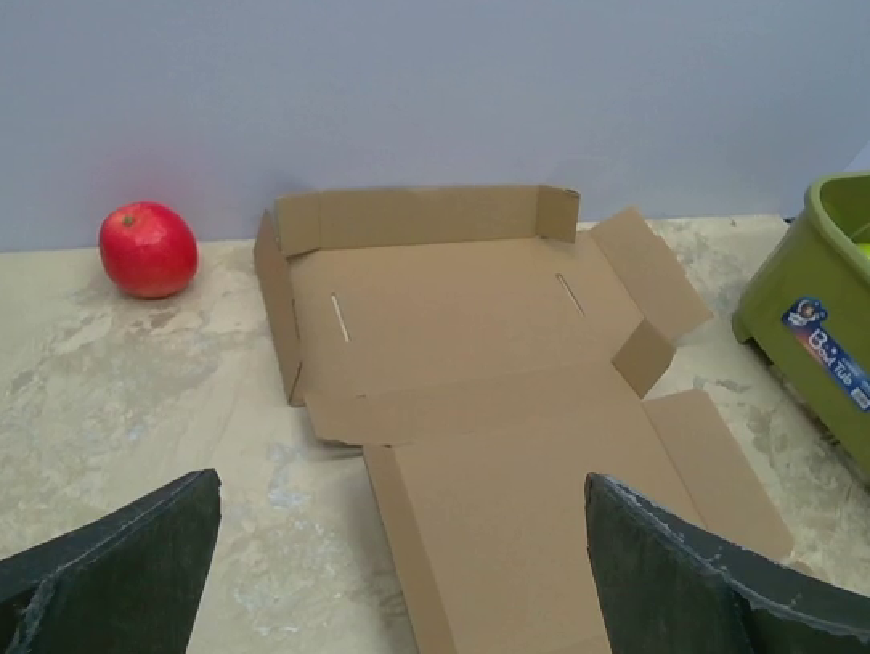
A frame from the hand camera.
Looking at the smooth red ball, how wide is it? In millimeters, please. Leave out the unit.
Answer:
75
